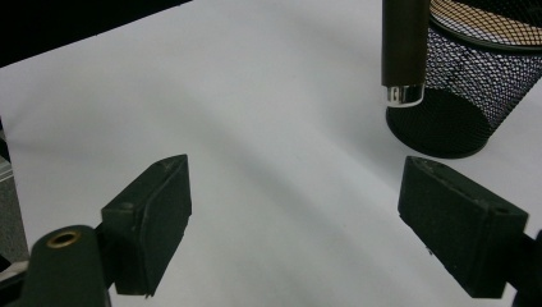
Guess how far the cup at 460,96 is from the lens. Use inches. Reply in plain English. From the lens, the cup at 460,96 is about 7.1 in away.
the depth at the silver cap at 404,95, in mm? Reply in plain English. Measured from the camera, the silver cap at 404,95 is 128 mm away.
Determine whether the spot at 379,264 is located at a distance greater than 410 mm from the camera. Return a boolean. false
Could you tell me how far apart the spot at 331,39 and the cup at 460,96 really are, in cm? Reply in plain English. The real-world distance between the spot at 331,39 and the cup at 460,96 is approximately 19.8 cm.
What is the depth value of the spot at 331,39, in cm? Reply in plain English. The spot at 331,39 sits 34.1 cm from the camera.
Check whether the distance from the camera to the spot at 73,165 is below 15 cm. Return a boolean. false
